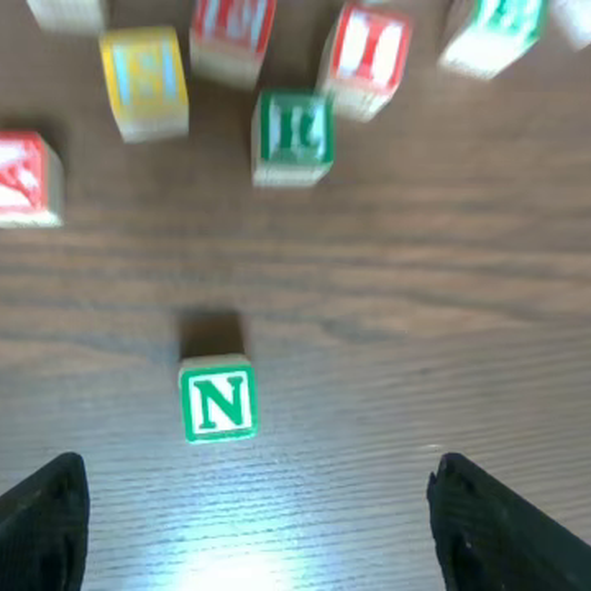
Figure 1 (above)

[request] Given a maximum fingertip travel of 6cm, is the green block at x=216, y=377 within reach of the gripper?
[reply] No
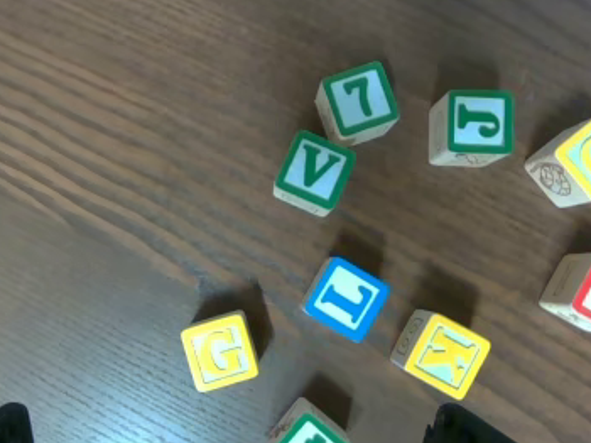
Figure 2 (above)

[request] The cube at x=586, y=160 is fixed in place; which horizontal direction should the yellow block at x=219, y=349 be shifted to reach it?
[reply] Right
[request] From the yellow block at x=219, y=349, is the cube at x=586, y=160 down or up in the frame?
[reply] Up
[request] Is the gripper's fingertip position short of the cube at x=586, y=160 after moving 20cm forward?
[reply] No
